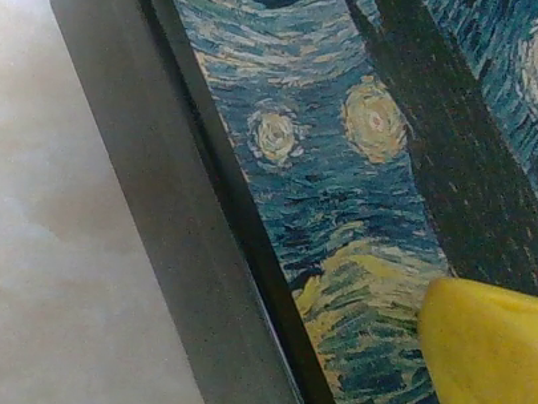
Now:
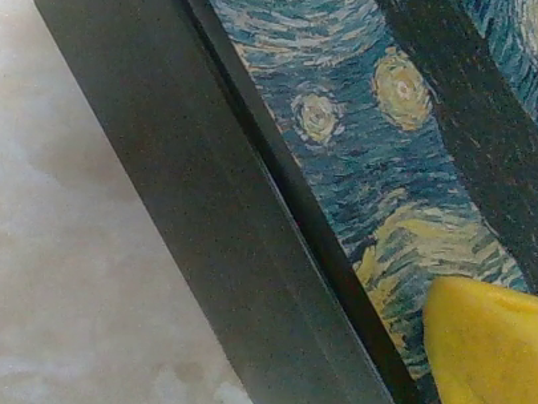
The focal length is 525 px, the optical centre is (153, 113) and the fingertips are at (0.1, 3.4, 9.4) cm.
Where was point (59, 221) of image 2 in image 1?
[56, 275]
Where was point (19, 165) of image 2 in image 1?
[16, 219]
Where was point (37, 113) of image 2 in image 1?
[35, 167]
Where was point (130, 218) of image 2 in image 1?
[128, 271]
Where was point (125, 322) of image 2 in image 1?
[123, 376]
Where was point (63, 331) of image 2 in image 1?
[59, 386]
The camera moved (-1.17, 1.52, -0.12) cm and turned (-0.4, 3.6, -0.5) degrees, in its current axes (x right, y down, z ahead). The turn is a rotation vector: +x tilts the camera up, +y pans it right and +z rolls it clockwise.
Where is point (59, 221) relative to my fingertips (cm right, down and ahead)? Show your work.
Same point in image 1: (56, 275)
Lens distortion: small
Corrected for the turn = (56, 275) rotated by (0.4, -3.6, 0.5) degrees = (20, 272)
Parallax in y = 272 − 221 = 51 px
Pixels from centre = 272 − 113 = 159 px
Depth = (focal length × move down − pixels from centre × move ahead) / parallax = (525 × 1.52 − 159 × (-0.12)) / 51 = (798 − (-19.08)) / 51 = 817.08 / 51 = 16.0 cm
Right of the camera = (x − centre x) × depth / focal length = (59 − 153) × 16.0 / 525 = -2.9 cm
Down from the camera = (y − centre y) × depth / focal length = (221 − 113) × 16.0 / 525 = 3.3 cm
From the fingertips = (right, down, depth) − fingertips = (-2.9, 3.3, 16.0) − (0.1, 3.4, 9.4) = (-3.0, -0.1, 6.6) cm
Would the fingertips close on that exact spot? no
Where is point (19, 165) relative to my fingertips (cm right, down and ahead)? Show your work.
Same point in image 1: (16, 219)
Lens distortion: small
Corrected for the turn = (16, 219) rotated by (0.4, -3.6, 0.5) degrees = (-21, 216)
Parallax in y = 216 − 165 = 51 px
Pixels from centre = 216 − 113 = 103 px
Depth = (focal length × move down − pixels from centre × move ahead) / parallax = (525 × 1.52 − 103 × (-0.12)) / 51 = (798 − (-12.36)) / 51 = 810.36 / 51 = 15.9 cm
Right of the camera = (x − centre x) × depth / focal length = (19 − 153) × 15.9 / 525 = -4.1 cm
Down from the camera = (y − centre y) × depth / focal length = (165 − 113) × 15.9 / 525 = 1.6 cm
From the fingertips = (right, down, depth) − fingertips = (-4.1, 1.6, 15.9) − (0.1, 3.4, 9.4) = (-4.2, -1.8, 6.5) cm
Would the fingertips close on that exact spot? no
